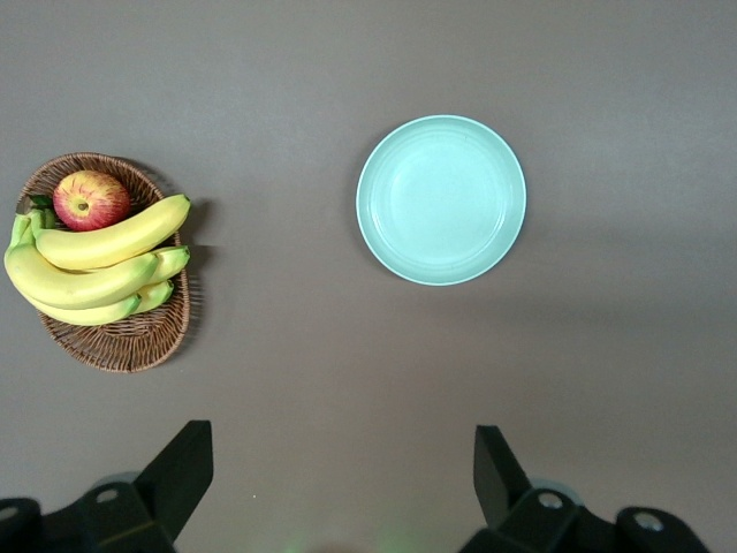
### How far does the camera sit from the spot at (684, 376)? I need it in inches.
23.1 inches

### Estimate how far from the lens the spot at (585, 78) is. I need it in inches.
20.1 inches

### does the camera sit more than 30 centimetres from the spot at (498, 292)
yes

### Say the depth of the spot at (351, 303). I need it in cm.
58.5 centimetres

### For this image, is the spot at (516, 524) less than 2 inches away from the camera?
no

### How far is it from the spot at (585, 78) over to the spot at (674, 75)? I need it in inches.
3.9 inches

